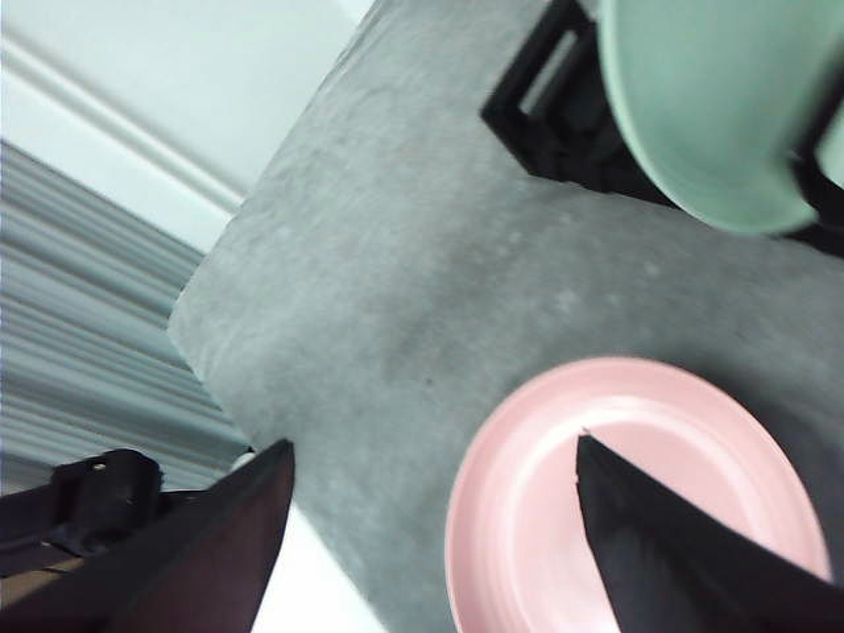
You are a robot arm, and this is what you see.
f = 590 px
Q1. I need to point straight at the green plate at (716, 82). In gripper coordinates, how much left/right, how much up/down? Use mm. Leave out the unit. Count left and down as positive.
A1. [-146, -72]

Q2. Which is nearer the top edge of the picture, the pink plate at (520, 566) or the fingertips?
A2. The fingertips

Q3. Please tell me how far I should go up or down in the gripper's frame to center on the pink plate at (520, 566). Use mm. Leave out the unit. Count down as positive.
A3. 198

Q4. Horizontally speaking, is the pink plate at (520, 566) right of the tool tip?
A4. Yes

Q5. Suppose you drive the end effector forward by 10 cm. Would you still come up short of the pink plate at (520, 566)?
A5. Yes

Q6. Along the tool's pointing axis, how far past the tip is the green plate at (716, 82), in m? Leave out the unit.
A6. 0.227

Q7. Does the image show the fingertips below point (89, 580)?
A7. No

